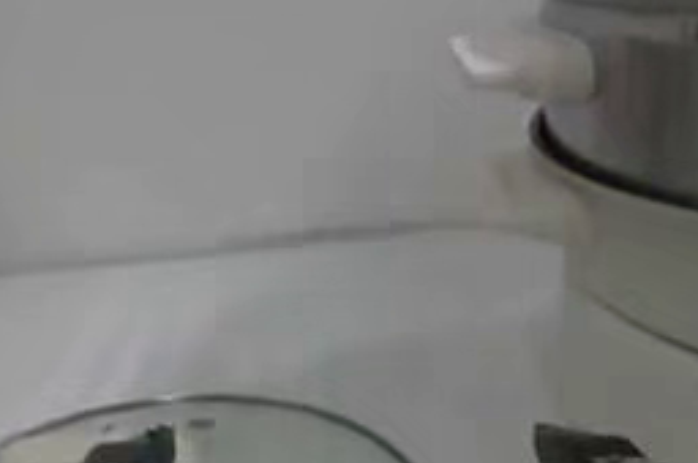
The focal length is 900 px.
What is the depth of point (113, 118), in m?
0.693
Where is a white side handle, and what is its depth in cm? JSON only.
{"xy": [530, 61], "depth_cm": 32.7}
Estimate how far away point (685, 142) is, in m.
0.287
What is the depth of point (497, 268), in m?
0.632
